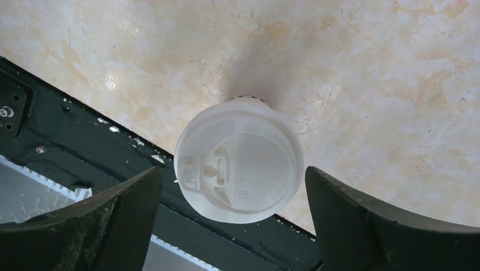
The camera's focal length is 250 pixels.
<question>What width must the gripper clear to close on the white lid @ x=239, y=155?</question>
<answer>about 3.3 in</answer>
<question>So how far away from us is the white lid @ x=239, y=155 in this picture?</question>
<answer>about 6.1 in</answer>
